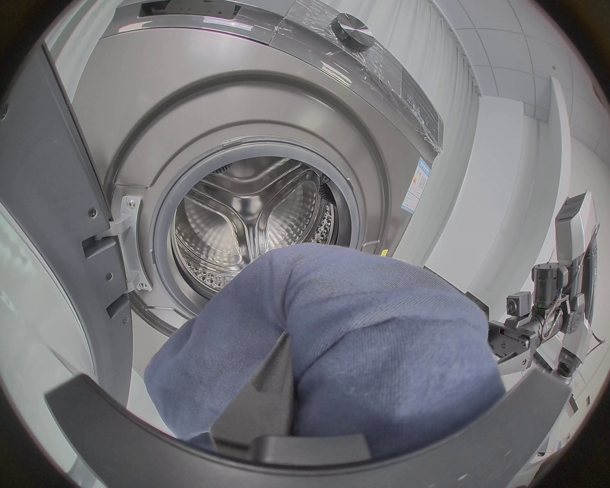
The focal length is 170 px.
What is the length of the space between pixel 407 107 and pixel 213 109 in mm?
266

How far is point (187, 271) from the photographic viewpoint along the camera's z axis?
254 millimetres

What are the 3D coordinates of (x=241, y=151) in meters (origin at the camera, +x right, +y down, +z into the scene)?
(-0.066, -0.095, 0.151)

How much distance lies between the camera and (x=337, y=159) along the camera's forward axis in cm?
20.5

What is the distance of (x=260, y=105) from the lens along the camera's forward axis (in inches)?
5.51

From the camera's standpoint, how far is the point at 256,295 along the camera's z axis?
0.266ft

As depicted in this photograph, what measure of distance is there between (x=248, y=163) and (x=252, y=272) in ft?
1.353

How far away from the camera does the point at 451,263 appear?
1.704m

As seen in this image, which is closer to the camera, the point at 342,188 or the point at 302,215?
the point at 342,188

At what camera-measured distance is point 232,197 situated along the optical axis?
42.4 centimetres

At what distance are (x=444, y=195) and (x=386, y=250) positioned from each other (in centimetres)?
187.8

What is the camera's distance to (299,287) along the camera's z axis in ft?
0.227

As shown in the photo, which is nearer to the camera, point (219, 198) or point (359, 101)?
point (359, 101)

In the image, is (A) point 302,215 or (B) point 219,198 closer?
(B) point 219,198

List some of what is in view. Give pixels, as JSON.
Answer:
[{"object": "cloth", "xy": [355, 342]}]

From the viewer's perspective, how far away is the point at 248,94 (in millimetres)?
128

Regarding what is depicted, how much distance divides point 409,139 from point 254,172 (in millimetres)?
375

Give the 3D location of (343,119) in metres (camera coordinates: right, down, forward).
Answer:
(0.048, -0.158, 0.178)
